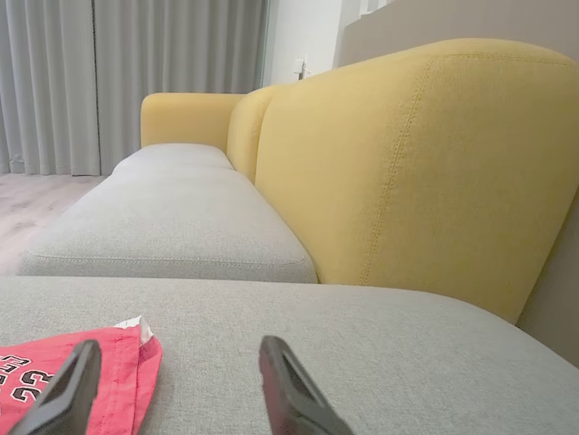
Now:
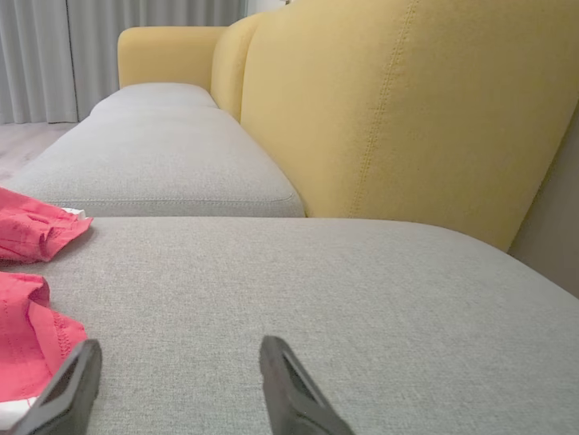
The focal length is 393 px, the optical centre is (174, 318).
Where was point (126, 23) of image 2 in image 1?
[150, 87]
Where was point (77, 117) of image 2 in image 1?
[99, 171]
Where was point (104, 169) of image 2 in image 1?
[125, 229]
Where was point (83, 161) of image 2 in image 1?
[106, 220]
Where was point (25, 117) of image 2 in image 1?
[51, 170]
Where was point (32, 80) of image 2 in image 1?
[59, 136]
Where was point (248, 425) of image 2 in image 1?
out of view
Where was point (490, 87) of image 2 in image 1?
[494, 167]
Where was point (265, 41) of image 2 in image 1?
[280, 113]
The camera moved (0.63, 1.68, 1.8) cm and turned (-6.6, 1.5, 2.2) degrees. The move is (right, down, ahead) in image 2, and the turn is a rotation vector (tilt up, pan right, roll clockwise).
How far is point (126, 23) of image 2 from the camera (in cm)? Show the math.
Match in image 1: (150, 87)
Lens distortion: small
Without the rotation = (150, 87) rotated by (6.6, -1.5, -2.2) degrees = (127, 22)
Shift in x = 127 - 126 = 1 px, too small to triangulate
Depth ≈ 318.2 cm
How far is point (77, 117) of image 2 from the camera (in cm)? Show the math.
Match in image 1: (99, 171)
Lens distortion: small
Without the rotation = (99, 171) rotated by (6.6, -1.5, -2.2) degrees = (77, 119)
Shift in y = 119 - 117 = 2 px, too small to triangulate
Depth ≈ 356.7 cm
